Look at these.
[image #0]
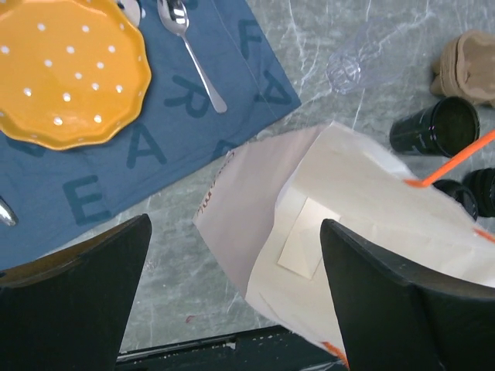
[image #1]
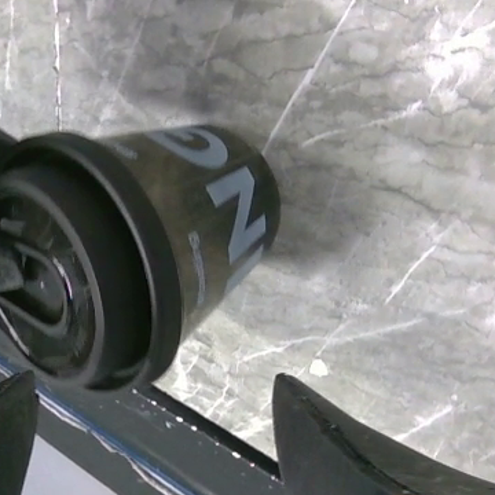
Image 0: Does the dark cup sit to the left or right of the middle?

Right.

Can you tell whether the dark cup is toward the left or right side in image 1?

Left.

